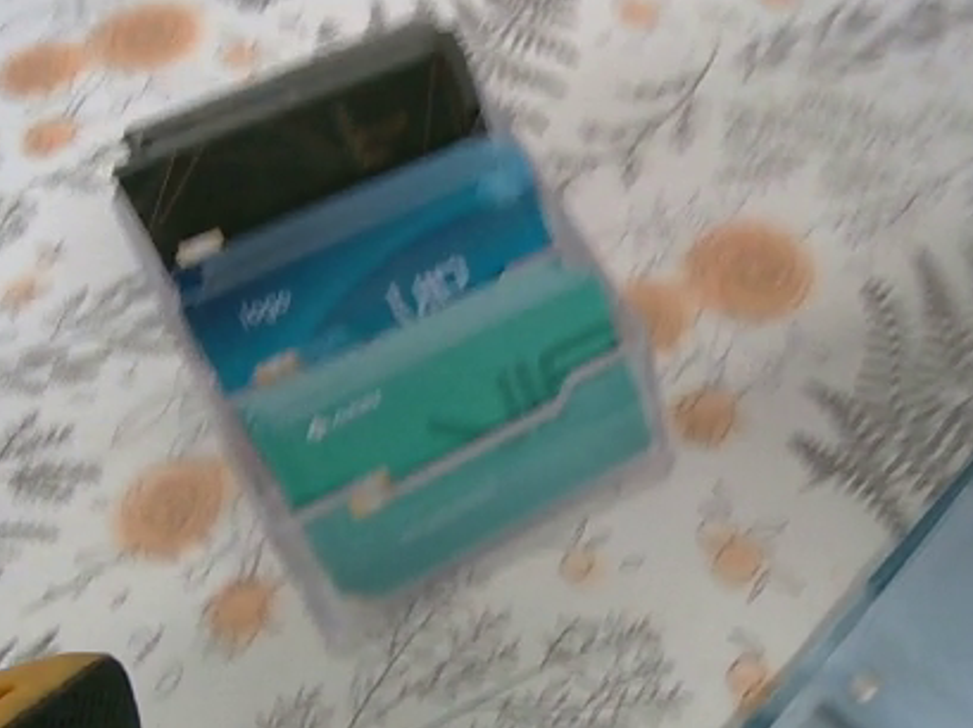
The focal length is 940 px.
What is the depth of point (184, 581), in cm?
25.1
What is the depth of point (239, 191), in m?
0.236
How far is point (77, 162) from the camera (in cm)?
33.0
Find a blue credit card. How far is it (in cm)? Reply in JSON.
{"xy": [419, 239], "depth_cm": 23.8}
